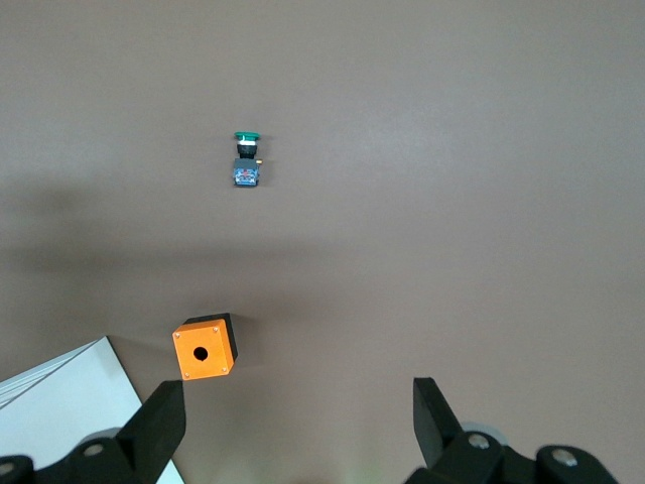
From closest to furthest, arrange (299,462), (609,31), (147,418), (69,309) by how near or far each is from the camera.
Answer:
(147,418), (609,31), (69,309), (299,462)

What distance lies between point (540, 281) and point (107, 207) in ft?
2.306

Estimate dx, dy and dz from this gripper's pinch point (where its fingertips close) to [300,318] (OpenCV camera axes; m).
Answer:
(-0.029, 0.062, 0.475)

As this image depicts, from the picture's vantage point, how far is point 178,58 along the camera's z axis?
579 mm

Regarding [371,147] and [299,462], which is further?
[299,462]

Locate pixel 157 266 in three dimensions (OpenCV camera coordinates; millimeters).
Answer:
(-270, 37, 628)

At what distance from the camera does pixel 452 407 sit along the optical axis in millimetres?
661

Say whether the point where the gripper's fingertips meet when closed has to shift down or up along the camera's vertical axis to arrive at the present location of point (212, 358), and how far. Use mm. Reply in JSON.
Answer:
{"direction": "down", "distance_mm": 113}

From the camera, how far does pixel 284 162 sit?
601 millimetres

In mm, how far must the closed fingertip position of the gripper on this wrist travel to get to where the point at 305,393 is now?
533

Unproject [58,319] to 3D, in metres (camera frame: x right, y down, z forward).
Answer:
(-0.442, 0.126, 0.642)

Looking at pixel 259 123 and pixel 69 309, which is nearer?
pixel 259 123

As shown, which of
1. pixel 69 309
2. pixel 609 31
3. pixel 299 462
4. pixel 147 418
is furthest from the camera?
pixel 299 462

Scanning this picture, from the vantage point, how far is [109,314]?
0.641 meters

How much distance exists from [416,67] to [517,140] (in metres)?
0.190

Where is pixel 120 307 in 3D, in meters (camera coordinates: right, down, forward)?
(-0.337, 0.105, 0.639)

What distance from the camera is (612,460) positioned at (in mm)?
673

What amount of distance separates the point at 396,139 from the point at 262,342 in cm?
38.9

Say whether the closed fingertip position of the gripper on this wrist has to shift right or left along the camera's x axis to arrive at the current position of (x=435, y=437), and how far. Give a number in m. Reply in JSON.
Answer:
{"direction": "right", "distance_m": 0.045}

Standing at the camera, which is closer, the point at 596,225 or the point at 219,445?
the point at 596,225

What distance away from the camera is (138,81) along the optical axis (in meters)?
0.584

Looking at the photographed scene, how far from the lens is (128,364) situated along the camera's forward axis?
65.4cm

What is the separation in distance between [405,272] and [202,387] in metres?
0.393

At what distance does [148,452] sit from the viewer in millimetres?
120

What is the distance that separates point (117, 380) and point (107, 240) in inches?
8.92

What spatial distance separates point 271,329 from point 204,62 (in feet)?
1.402

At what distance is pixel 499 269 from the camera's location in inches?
24.51
